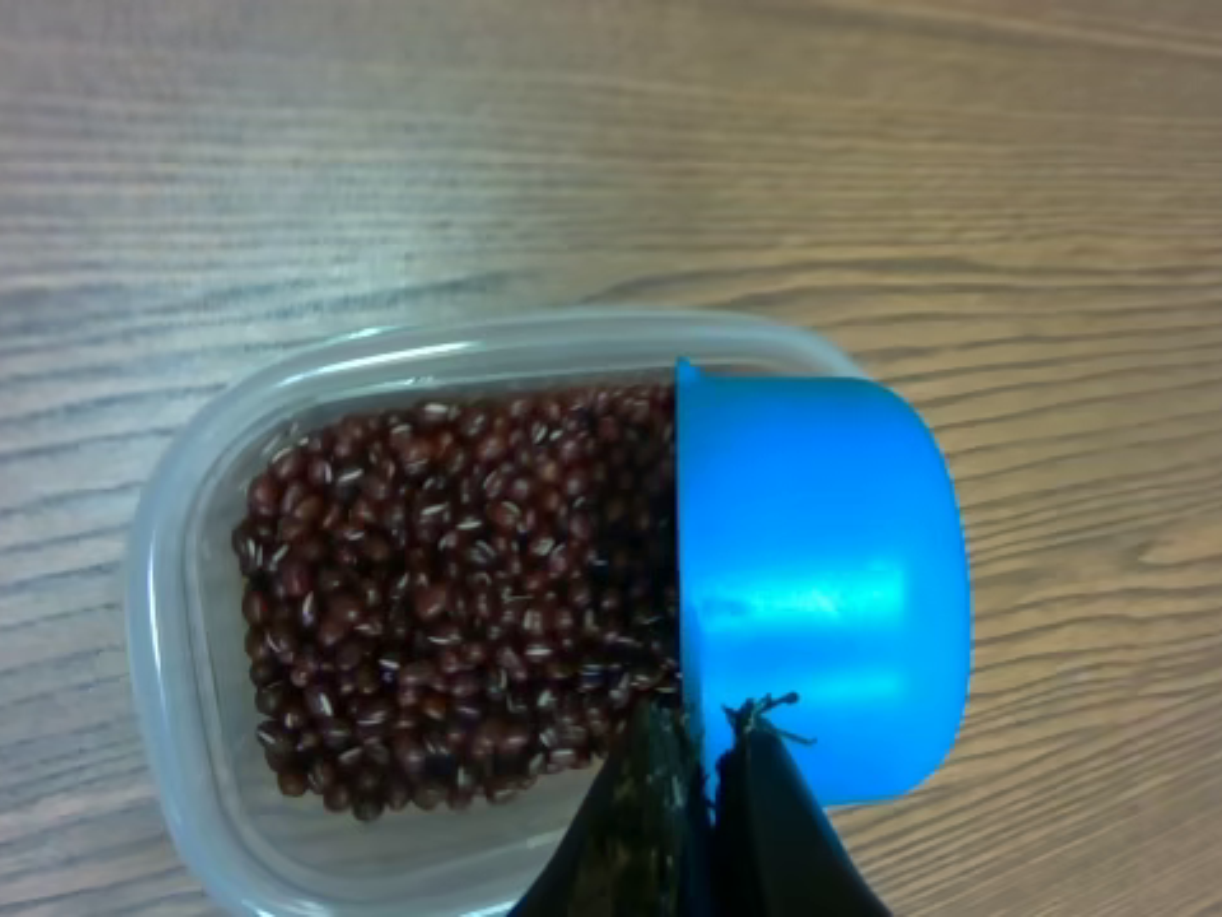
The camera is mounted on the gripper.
[request] How long is the small blue scoop, as best you can tell? Use centimeters.
[reply] 6.9 centimeters
[request] Check whether the small blue scoop measures more than 10 centimeters from side to side.
[reply] No
